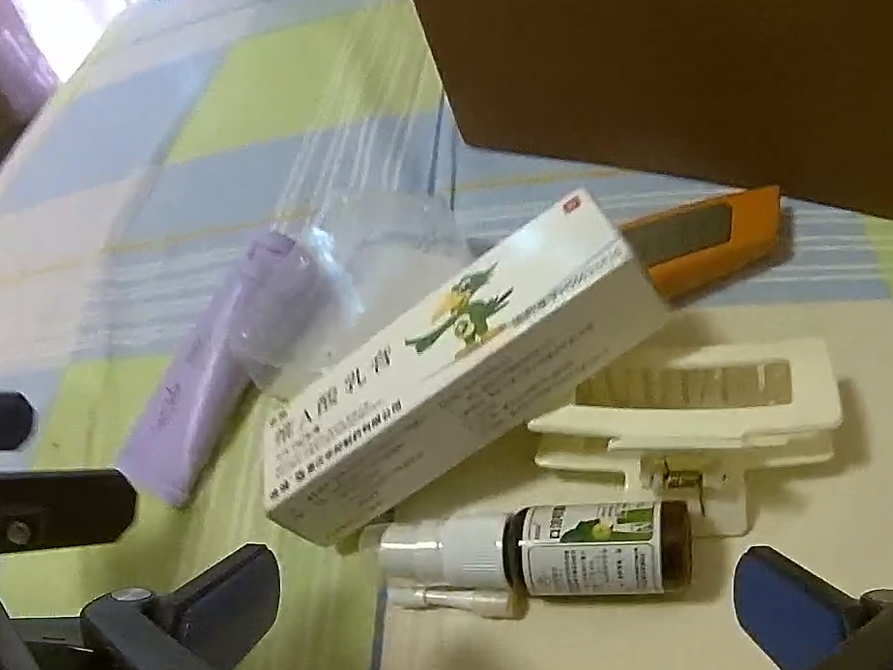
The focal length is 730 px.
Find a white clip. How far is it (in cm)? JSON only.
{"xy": [673, 420], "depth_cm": 18.5}
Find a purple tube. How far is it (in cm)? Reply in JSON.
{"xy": [259, 310], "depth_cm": 26.0}
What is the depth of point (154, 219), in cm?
35.3
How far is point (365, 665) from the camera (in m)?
0.194
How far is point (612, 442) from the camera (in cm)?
18.7
